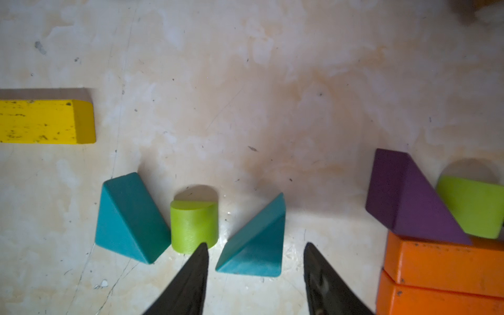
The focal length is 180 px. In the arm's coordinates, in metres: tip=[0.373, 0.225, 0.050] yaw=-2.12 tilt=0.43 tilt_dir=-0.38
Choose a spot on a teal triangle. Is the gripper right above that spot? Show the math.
Teal triangle: at (258, 253)
Going straight down, the gripper lands at: (255, 245)
Gap right in the picture ≈ 0.001 m
Gap up in the picture ≈ -0.004 m
Picture right, in the arm's axes = (cos(yaw), sin(yaw)) = (cos(-2.12), sin(-2.12)) = (-0.522, -0.853)
Picture up, in the arm's axes = (-sin(yaw), cos(yaw)) = (0.853, -0.522)
Move = gap right · picture right + gap up · picture up = 0.001 · (-0.522, -0.853) + (-0.004) · (0.853, -0.522) = (-0.004, 0.001) m
New position = tip + move = (0.373, 0.225) + (-0.004, 0.001) = (0.369, 0.226) m
Length of the move = √((-0.004)² + 0.001²) = 0.004 m
Lined up (within 0.02 m)? 0.004 < 0.02, so yes
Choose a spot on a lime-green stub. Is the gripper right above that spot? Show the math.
Lime-green stub: at (194, 225)
Going straight down, the gripper lands at: (255, 245)
Gap right in the picture ≈ -0.043 m
Gap up in the picture ≈ 0.004 m
Picture right, in the arm's axes = (cos(yaw), sin(yaw)) = (cos(-2.12), sin(-2.12)) = (-0.522, -0.853)
Picture up, in the arm's axes = (-sin(yaw), cos(yaw)) = (0.853, -0.522)
Move = gap right · picture right + gap up · picture up = -0.043 · (-0.522, -0.853) + 0.004 · (0.853, -0.522) = (0.026, 0.035) m
New position = tip + move = (0.373, 0.225) + (0.026, 0.035) = (0.399, 0.260) m
Length of the move = √(0.026² + 0.035²) = 0.044 m
Lined up (within 0.02 m)? 0.044 ≥ 0.02, so no
